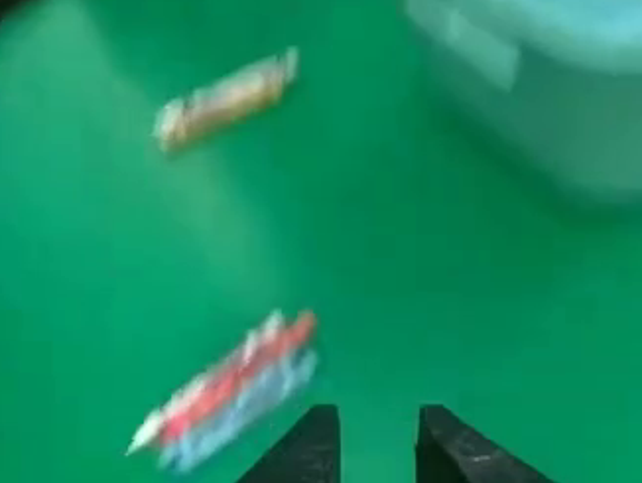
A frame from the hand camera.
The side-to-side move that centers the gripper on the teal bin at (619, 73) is 7.4 cm to the right.
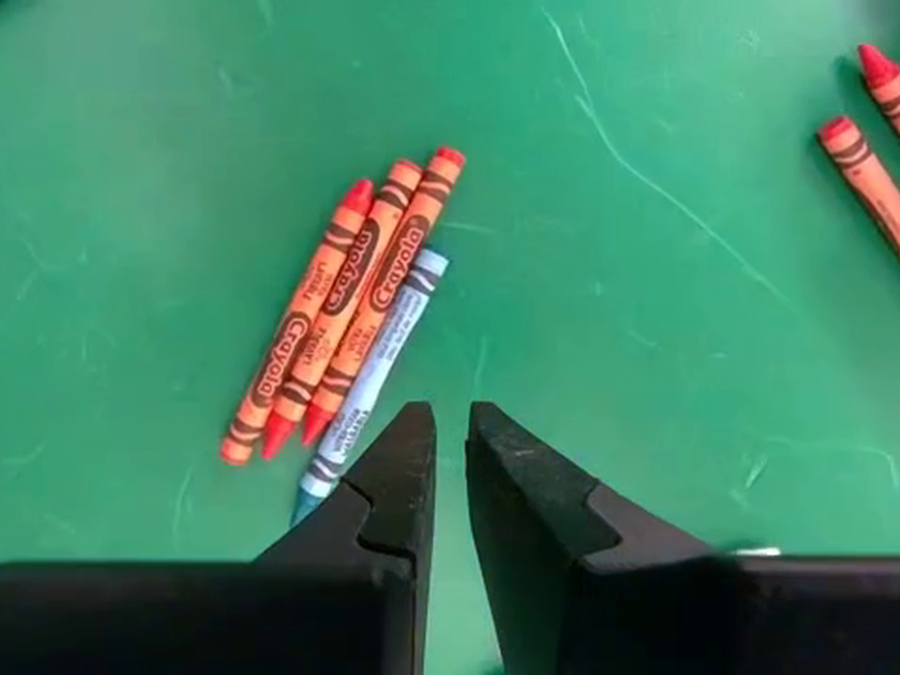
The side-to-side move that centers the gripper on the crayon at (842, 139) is 11.9 cm to the right.
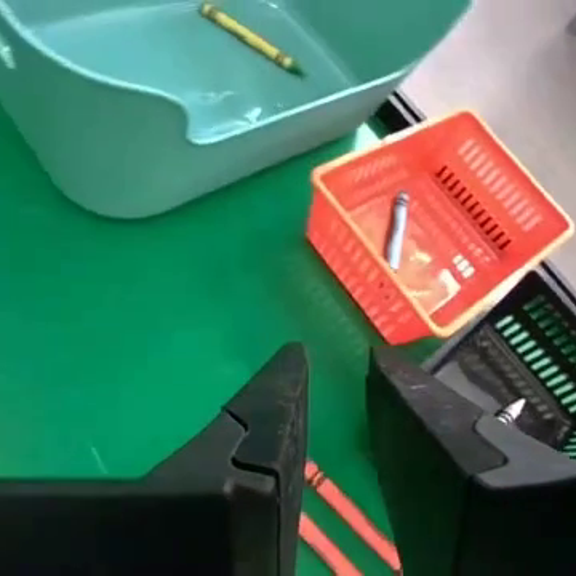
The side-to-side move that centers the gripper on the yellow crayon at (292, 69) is 1.6 cm to the left.
